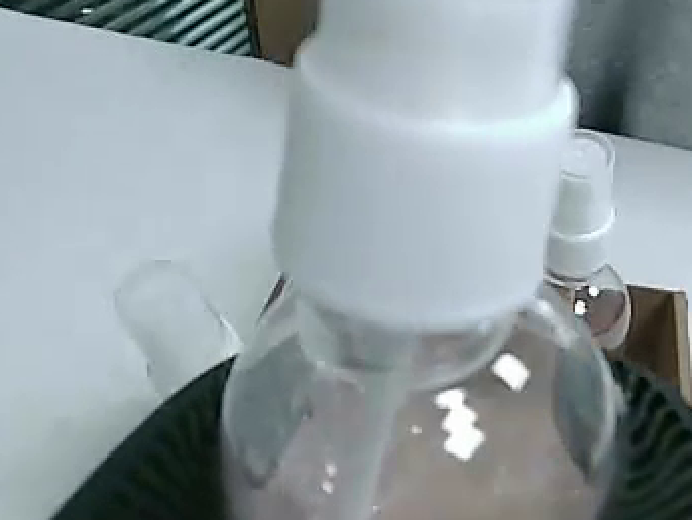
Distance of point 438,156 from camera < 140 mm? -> yes
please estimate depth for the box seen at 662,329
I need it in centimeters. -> roughly 31 cm
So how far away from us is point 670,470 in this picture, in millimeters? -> roughly 98 mm
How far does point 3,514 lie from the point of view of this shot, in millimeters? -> roughly 323 mm
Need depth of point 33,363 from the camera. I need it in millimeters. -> roughly 372 mm
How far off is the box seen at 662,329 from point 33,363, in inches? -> roughly 9 in
